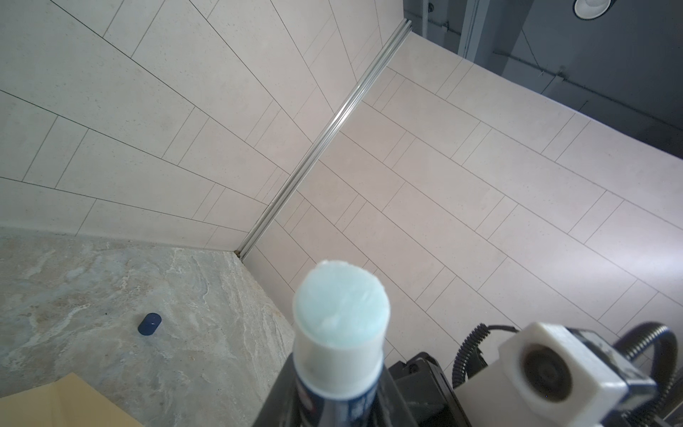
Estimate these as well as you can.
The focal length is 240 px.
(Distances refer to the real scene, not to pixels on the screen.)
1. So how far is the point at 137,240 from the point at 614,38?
About 363.6 cm.
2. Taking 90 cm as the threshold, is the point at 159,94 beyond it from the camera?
No.
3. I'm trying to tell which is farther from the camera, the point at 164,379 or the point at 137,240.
The point at 137,240.
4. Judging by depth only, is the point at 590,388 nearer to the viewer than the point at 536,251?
Yes.
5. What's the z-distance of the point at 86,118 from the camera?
About 40.2 cm.
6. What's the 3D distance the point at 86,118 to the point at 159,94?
About 11.8 cm.
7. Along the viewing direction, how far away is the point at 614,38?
About 206.8 cm.
